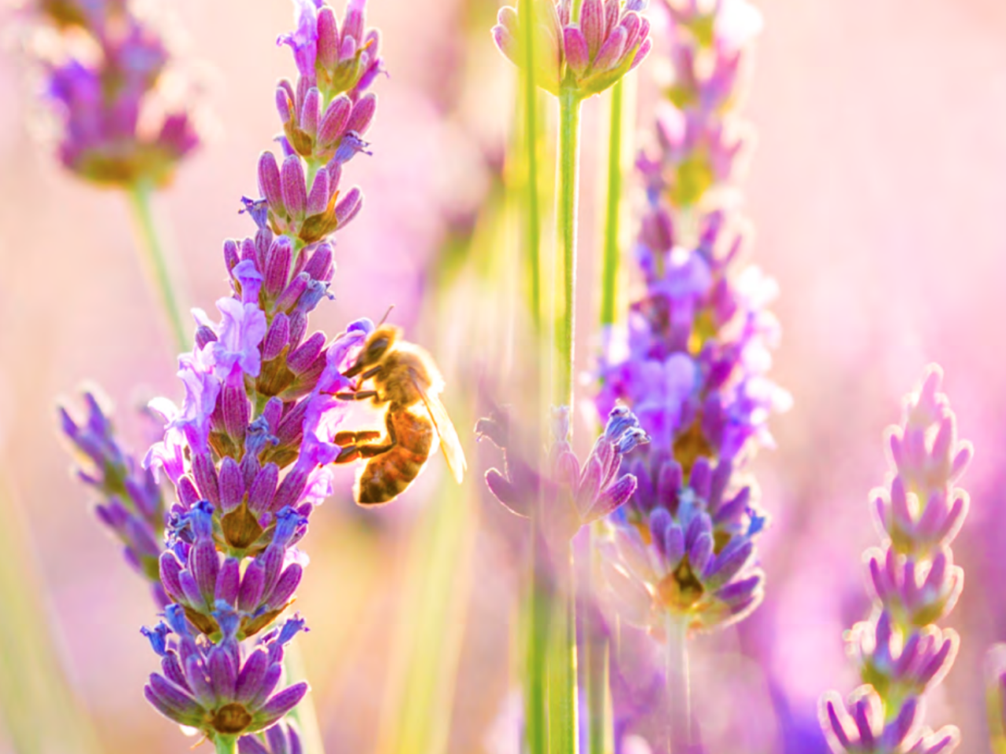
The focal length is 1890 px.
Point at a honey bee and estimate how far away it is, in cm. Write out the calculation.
Position in the image: (402, 417)
Endpoints: (398, 329), (398, 495)
Size in pixels = 495 - 329 = 166 px
Physical size ≈ 1.5 cm
Distance = focal length · physical size / size in pixels = 1890 · 1.5 / 166 = 17.1 cm
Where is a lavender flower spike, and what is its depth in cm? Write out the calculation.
Position in the image: (119, 488)
Endpoints: (83, 393), (166, 602)
Size in pixels = √((166 - 83)² + (602 - 393)²) = 225 px
Physical size ≈ 1.8 cm
Distance = focal length · physical size / size in pixels = 1890 · 1.8 / 225 = 15.1 cm
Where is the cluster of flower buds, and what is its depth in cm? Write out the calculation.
Position in the image: (693, 433)
Endpoints: (690, 622), (711, 215)
Size in pixels = √((711 - 690)² + (622 - 215)²) = 408 px
Physical size ≈ 3.3 cm
Distance = focal length · physical size / size in pixels = 1890 · 3.3 / 408 = 15.3 cm
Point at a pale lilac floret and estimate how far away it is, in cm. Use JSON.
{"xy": [237, 339], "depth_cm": 12.9}
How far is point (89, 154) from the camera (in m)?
0.22
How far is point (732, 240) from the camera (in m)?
0.16
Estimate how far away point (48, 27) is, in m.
0.23
